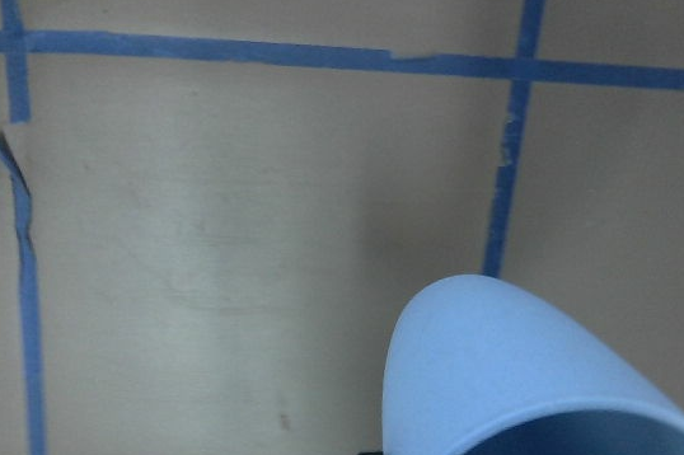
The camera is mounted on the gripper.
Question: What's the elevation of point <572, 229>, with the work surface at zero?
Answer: 0.0 cm

